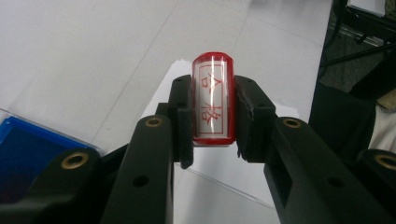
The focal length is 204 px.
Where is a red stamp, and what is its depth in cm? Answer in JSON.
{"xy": [213, 100], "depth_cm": 10.1}
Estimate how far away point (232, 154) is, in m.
0.204
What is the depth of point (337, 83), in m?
1.022
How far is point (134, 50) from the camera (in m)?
0.233
